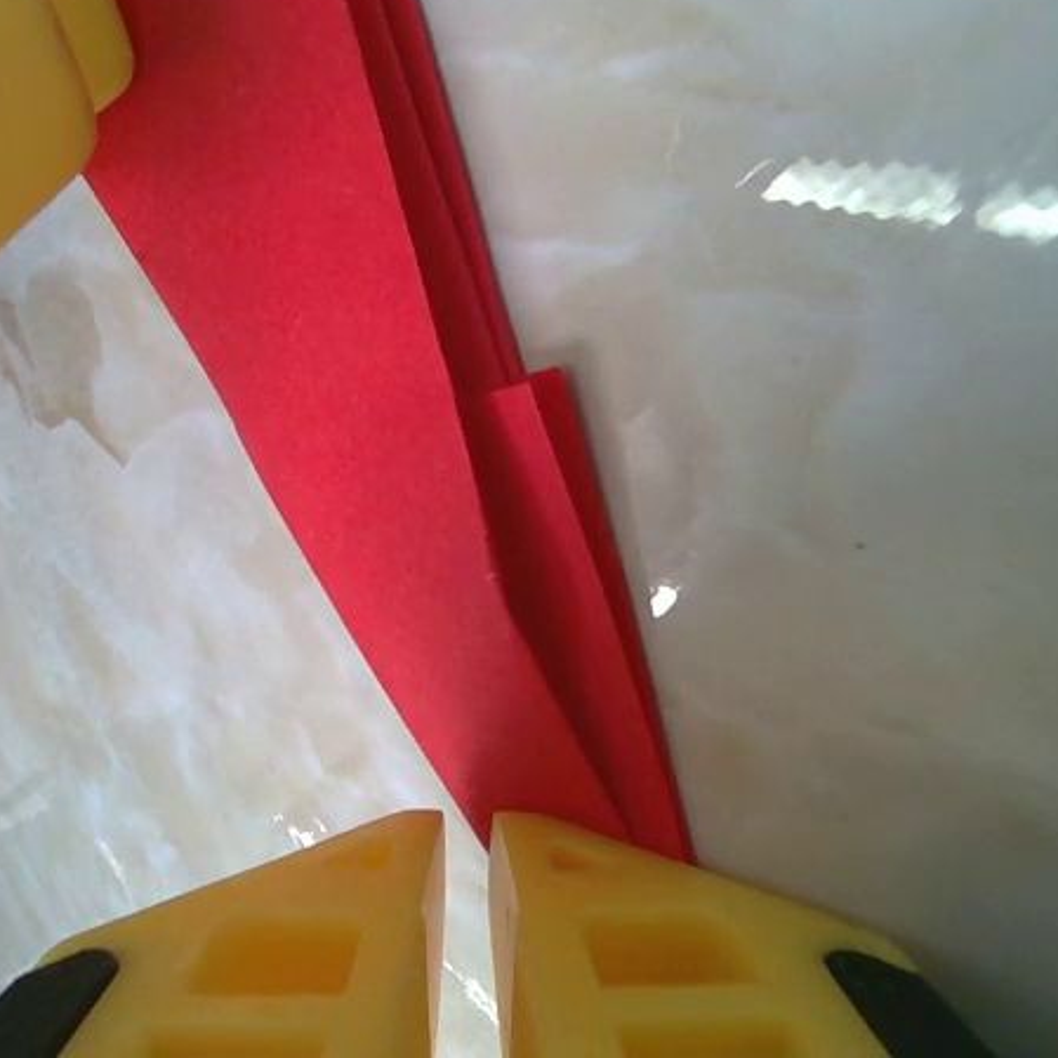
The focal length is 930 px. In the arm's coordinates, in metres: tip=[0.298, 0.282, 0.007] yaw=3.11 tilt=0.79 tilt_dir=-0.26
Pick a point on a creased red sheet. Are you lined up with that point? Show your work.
Creased red sheet: at (279, 175)
Spot straight below the gripper: (478, 852)
Offset right in the picture ≈ -0.019 m
Offset up in the picture ≈ 0.064 m
Picture right, in the arm's axes = (cos(yaw), sin(yaw)) = (cos(3.11), sin(3.11)) = (-1.000, 0.032)
Picture up, in the arm's axes = (-sin(yaw), cos(yaw)) = (-0.032, -1.000)
Move = offset right · picture right + offset up · picture up = -0.019 · (-1.000, 0.032) + 0.064 · (-0.032, -1.000) = (0.017, -0.065) m
Goal = tip + move = (0.298, 0.282) + (0.017, -0.065) = (0.315, 0.217) m
Length of the move = √(0.017² + (-0.065)²) = 0.067 m
Lined up (within 0.02 m)? 0.067 ≥ 0.02, so no
